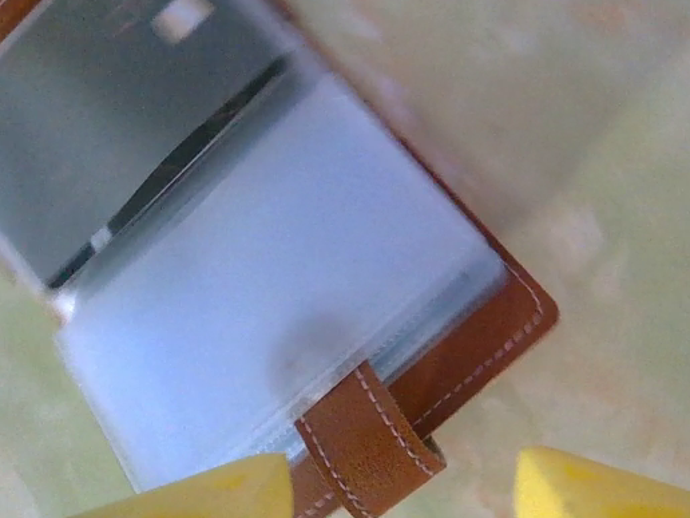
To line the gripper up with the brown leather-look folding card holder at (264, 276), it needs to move 0.031 meters left.
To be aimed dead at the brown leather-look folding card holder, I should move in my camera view up.
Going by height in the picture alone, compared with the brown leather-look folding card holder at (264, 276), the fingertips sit lower.
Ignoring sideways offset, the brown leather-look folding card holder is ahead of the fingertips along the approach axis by 0.036 meters.
